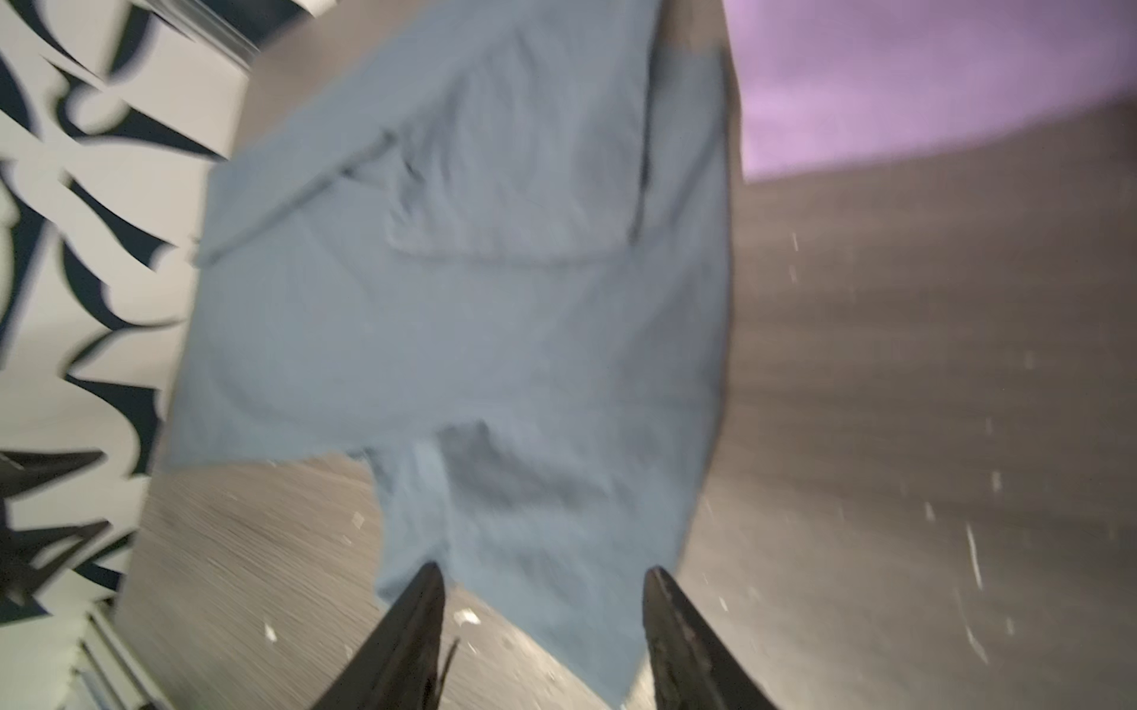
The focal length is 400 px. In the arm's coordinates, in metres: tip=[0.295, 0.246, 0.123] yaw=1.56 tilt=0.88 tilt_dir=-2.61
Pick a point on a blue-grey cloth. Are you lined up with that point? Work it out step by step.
Blue-grey cloth: pixel (459, 314)
Going straight down, the gripper lands at: (668, 527)
Offset right in the image ≈ -0.129 m
Offset up in the image ≈ 0.123 m
Image right, in the arm's axes = (cos(yaw), sin(yaw)) = (cos(1.56), sin(1.56)) = (0.011, 1.000)
Image up, in the arm's axes = (-sin(yaw), cos(yaw)) = (-1.000, 0.011)
Move = offset right * image right + offset up * image up = -0.129 * (0.011, 1.000) + 0.123 * (-1.000, 0.011) = (-0.124, -0.128) m
Target = tip + move = (0.295, 0.246) + (-0.124, -0.128) = (0.171, 0.118) m
Length of the move = sqrt((-0.124)^2 + (-0.128)^2) = 0.178 m
Lined up (within 0.02 m)? 0.178 >= 0.02, so no
